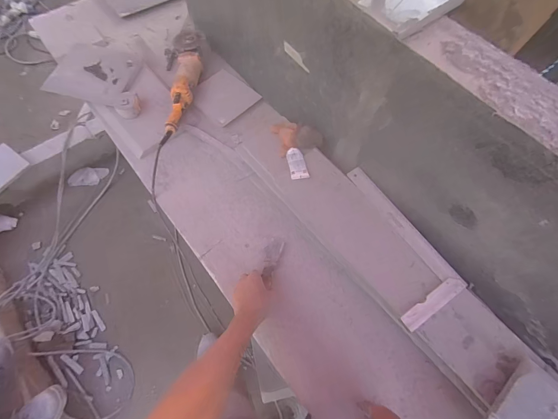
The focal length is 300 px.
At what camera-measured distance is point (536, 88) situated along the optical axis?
0.47m

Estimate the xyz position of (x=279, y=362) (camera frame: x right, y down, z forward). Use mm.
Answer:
(0, 335, 652)

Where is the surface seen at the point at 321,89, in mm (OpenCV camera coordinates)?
(100, -283, 701)

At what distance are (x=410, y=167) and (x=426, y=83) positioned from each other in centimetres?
18.8

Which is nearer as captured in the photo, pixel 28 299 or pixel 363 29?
pixel 363 29

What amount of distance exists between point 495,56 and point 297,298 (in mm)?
605

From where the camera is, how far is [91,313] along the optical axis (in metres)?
1.39

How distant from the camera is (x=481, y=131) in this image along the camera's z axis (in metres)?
0.45

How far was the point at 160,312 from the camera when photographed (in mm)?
1395

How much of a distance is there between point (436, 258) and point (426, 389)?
28.0 cm

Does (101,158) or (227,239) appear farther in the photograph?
(101,158)

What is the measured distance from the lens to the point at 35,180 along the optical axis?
153.7 cm

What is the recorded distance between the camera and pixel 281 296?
2.319ft

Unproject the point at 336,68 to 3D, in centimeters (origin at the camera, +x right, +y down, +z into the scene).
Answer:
(12.1, -29.6, 62.6)

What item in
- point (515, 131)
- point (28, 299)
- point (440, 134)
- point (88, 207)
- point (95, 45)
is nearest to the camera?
point (515, 131)

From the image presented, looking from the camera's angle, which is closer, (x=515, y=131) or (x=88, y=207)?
(x=515, y=131)

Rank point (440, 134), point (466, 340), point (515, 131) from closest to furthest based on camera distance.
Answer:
point (515, 131)
point (440, 134)
point (466, 340)

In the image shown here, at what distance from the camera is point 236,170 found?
83.8 centimetres

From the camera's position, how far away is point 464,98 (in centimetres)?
44.4

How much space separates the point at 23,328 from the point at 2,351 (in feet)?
0.76

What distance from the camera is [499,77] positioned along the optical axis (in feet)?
1.57

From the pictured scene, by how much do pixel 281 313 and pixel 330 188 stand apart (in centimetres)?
32.0

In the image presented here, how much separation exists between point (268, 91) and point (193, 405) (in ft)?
2.68
